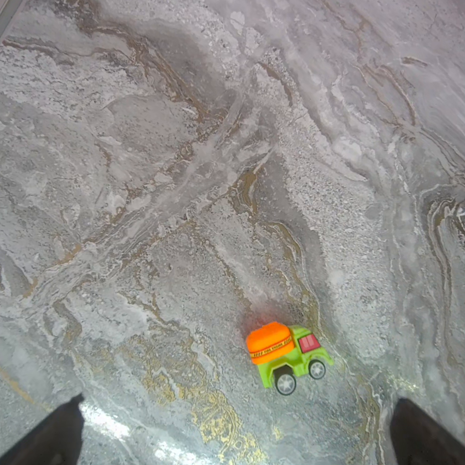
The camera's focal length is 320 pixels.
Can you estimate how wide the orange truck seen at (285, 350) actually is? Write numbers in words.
forty-one millimetres
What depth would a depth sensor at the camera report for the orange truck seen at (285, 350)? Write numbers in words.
two hundred two millimetres
